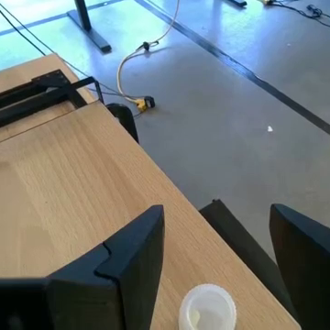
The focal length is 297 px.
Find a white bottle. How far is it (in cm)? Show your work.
Location: (204, 306)
Edge pixels: (180, 306), (235, 306)
Span in the image = 235 - 180 = 55 px
True span: about 3.1 cm
Depth = focal length * true span / span in the image = 297 * 3.1 / 55 = 16.7 cm
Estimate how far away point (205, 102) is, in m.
1.951
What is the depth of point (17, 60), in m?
2.203
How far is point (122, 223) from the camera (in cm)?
26.6
